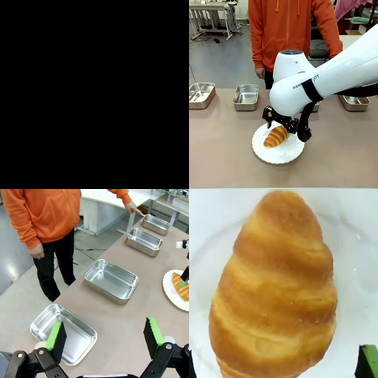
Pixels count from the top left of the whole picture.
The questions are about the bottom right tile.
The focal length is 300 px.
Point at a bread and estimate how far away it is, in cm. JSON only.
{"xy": [273, 297], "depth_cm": 13.4}
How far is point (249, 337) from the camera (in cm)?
14.0
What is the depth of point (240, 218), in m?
0.15
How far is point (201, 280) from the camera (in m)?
0.18
